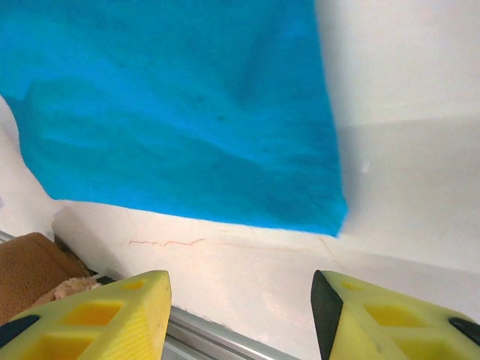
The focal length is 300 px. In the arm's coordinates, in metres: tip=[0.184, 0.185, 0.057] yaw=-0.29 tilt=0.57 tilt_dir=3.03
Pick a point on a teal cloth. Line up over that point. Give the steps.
Teal cloth: pixel (185, 108)
Spot straight below the gripper: (291, 220)
Gap right in the picture ≈ -0.050 m
Gap up in the picture ≈ 0.039 m
Picture right, in the arm's axes = (cos(yaw), sin(yaw)) = (cos(-0.29), sin(-0.29)) = (0.958, -0.286)
Picture up, in the arm's axes = (-sin(yaw), cos(yaw)) = (0.286, 0.958)
Move = gap right × picture right + gap up × picture up = -0.050 × (0.958, -0.286) + 0.039 × (0.286, 0.958) = (-0.037, 0.052) m
Goal = tip + move = (0.184, 0.185) + (-0.037, 0.052) = (0.147, 0.237) m
Length of the move = √((-0.037)² + 0.052²) = 0.064 m
Lined up before moving (within 0.02 m)? 0.064 ≥ 0.02, so no
